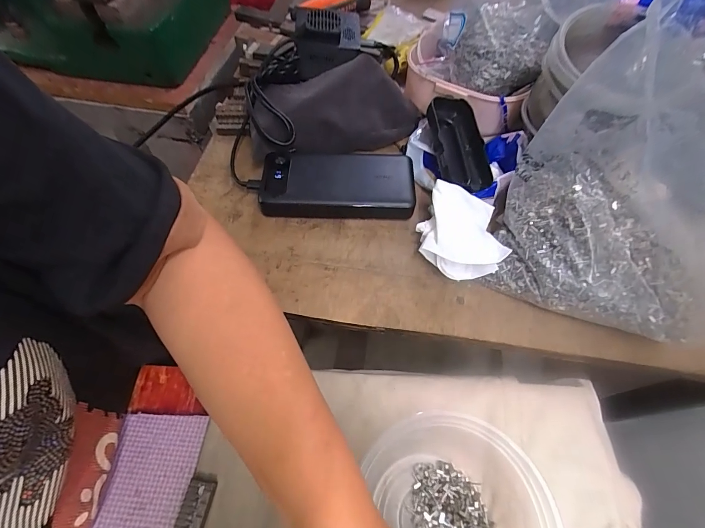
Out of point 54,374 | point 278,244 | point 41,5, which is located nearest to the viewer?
point 54,374

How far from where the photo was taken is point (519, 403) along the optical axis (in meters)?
0.311

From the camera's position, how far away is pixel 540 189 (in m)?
0.321

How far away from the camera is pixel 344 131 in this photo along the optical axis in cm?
40.1

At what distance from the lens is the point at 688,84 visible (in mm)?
252

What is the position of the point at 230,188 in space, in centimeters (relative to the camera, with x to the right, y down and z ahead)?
(-13.2, -8.2, 38.4)

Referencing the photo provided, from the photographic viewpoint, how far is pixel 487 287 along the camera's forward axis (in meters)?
0.333

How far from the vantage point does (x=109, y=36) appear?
18.85 inches

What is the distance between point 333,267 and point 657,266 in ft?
0.869

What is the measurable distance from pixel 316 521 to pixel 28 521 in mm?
170

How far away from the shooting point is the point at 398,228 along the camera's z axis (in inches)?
14.38

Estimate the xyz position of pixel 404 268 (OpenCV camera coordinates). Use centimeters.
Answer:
(4.9, 0.4, 34.1)

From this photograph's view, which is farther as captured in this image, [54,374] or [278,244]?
[278,244]

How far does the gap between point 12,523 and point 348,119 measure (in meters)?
0.405

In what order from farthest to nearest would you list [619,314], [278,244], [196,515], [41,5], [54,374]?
[41,5]
[278,244]
[619,314]
[196,515]
[54,374]

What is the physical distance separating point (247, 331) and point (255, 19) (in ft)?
1.766

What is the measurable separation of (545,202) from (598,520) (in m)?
0.255

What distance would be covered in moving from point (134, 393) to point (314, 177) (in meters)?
0.258

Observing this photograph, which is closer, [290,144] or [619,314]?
[619,314]

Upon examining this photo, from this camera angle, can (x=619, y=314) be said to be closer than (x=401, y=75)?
Yes

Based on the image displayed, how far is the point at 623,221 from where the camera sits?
11.89 inches

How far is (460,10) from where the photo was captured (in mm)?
375

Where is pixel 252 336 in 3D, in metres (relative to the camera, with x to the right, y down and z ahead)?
(-0.054, 0.039, 0.193)
